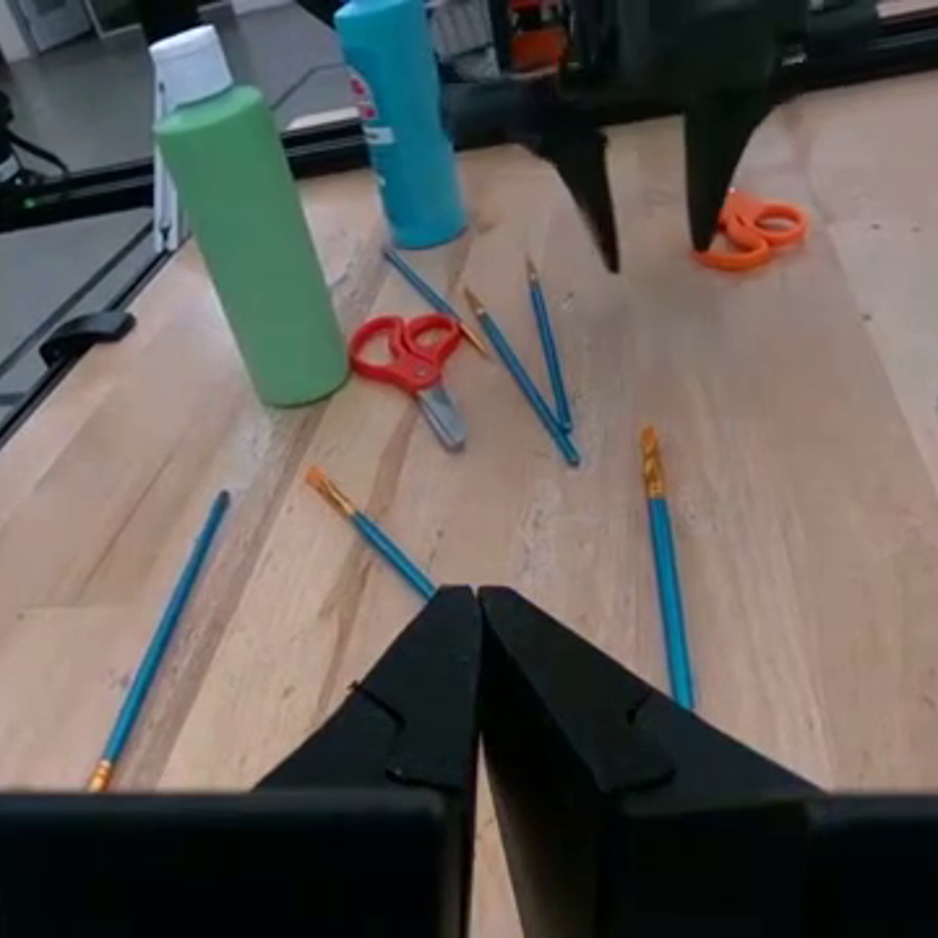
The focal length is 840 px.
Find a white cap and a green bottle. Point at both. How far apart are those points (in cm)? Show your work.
White cap: pixel (191, 66), depth ~ 32.8 cm
Green bottle: pixel (214, 134), depth ~ 33.1 cm
Difference in the image plane ~ 2.7 cm
Depth difference = 33.1 - 32.8 = 0.3 cm
Distance = sqrt(difference in the image plane**2 + depth difference**2) = sqrt(2.7**2 + 0.3**2) = 2.7 cm
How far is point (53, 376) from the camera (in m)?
0.51
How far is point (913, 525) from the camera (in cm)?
26.2
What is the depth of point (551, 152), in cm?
37.0
